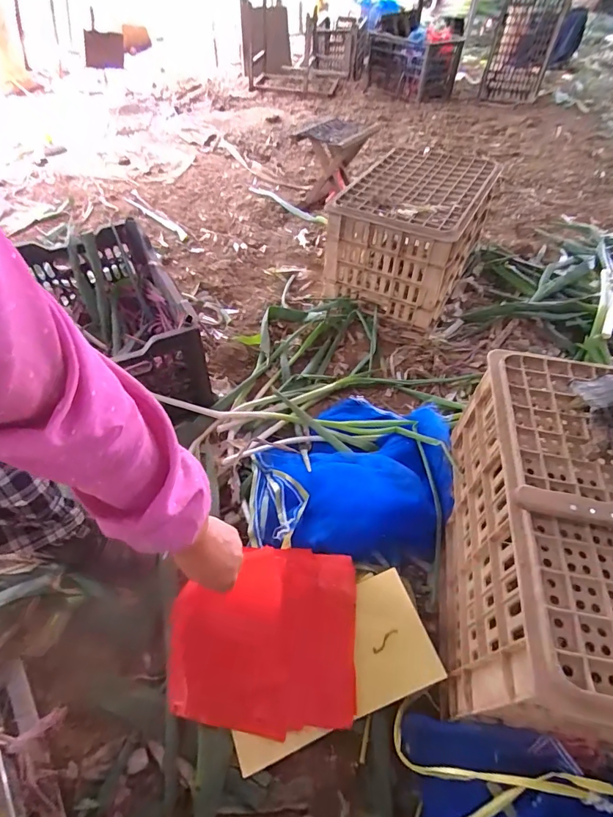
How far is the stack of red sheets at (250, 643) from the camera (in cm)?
63.6
